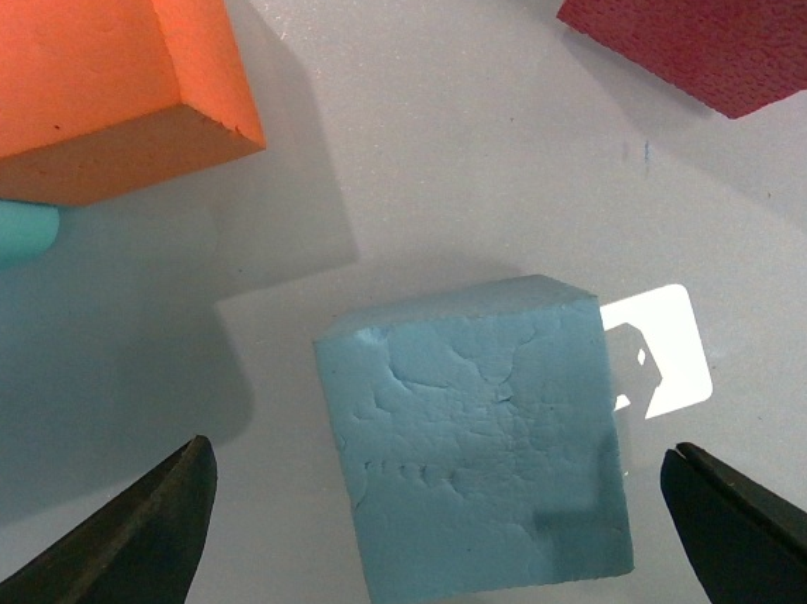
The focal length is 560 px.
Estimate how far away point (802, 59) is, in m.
0.115
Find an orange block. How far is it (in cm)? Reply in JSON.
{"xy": [73, 79], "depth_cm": 11.0}
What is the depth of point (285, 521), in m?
0.181
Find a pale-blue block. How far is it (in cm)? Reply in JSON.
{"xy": [475, 445], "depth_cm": 11.1}
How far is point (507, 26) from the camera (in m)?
0.159
